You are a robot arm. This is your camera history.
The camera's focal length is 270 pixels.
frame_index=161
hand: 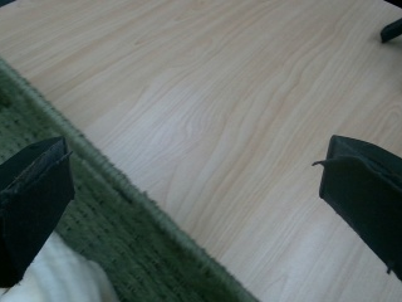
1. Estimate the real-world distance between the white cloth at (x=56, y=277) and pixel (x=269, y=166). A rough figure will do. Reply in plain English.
Best guess: 211 mm.
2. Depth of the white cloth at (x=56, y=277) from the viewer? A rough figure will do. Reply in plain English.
I'd estimate 158 mm.
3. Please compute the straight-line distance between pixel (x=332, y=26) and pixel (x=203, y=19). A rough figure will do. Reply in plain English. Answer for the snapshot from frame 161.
Estimated: 195 mm.
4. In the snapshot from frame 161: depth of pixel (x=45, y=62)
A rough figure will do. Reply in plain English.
The camera is 315 mm from pixel (x=45, y=62).
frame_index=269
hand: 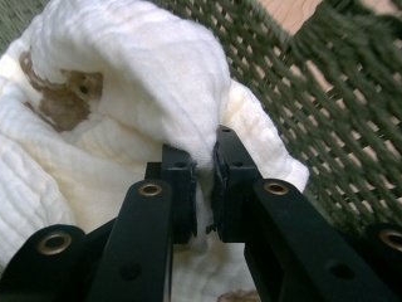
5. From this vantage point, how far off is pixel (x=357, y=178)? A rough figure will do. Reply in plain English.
The depth is 153 mm.
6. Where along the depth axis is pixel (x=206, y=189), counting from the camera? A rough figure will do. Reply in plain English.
The camera is 99 mm from pixel (x=206, y=189).
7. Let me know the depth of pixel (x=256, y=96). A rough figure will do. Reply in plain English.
Somewhere near 179 mm.
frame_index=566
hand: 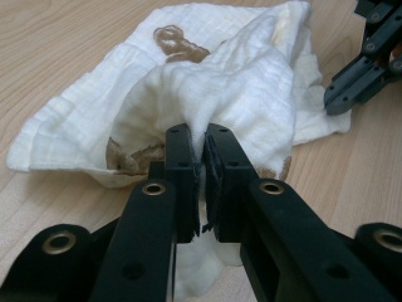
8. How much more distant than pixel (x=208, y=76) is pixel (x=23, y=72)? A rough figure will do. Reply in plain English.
38 mm more distance.
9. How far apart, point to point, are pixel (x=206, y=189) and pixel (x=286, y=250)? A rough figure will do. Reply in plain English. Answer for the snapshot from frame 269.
Just about 45 mm.
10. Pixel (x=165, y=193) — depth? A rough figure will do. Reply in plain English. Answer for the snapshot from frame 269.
Approximately 73 mm.
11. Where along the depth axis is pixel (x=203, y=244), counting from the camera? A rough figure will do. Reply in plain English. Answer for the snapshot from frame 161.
About 236 mm from the camera.
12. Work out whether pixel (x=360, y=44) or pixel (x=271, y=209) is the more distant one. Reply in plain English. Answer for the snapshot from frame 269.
I'd go with pixel (x=360, y=44).
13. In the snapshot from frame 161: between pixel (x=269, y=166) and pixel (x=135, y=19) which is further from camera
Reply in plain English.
Pixel (x=135, y=19), it's more distant.
